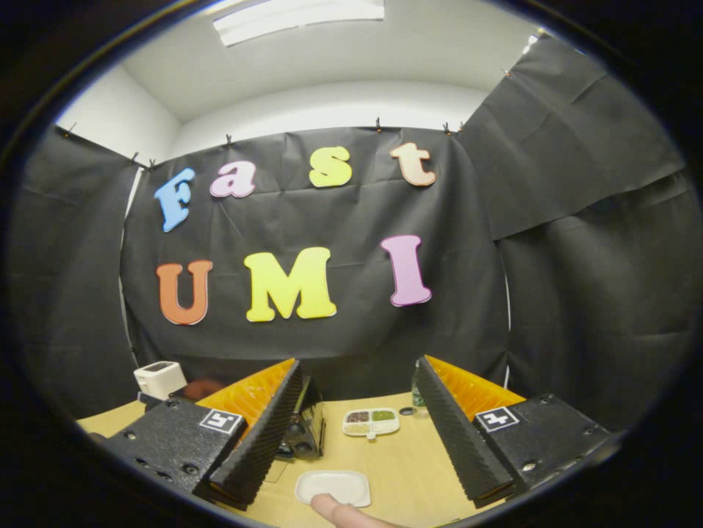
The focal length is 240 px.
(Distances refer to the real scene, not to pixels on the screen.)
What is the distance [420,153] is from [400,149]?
0.109m

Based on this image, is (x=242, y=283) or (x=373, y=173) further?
(x=373, y=173)

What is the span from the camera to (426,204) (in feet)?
3.258

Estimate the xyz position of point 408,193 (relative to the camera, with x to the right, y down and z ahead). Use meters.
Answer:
(0.259, -0.364, 1.015)

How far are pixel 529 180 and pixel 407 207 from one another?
0.562 m

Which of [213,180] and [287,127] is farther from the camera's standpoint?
[287,127]

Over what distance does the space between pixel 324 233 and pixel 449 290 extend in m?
0.597

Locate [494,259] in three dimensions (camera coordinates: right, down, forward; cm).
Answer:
(66.1, -2.8, 94.6)

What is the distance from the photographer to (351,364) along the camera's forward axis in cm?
85.2

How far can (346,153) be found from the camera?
1.045 meters

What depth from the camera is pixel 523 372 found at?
718mm

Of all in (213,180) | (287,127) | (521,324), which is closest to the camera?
(521,324)

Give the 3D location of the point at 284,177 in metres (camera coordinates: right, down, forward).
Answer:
(-0.308, -0.454, 0.988)

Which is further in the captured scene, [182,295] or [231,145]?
[231,145]

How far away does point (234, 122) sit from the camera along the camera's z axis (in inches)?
45.39

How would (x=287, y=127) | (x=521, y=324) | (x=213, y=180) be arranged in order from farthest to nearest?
(x=287, y=127) > (x=213, y=180) > (x=521, y=324)

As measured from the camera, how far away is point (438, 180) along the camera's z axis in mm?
1025

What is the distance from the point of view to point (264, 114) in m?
1.165

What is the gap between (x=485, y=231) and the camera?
981mm

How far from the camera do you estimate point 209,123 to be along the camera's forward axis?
46.01 inches

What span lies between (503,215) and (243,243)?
3.735 ft

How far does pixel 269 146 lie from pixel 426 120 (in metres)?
0.973

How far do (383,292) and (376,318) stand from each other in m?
0.117
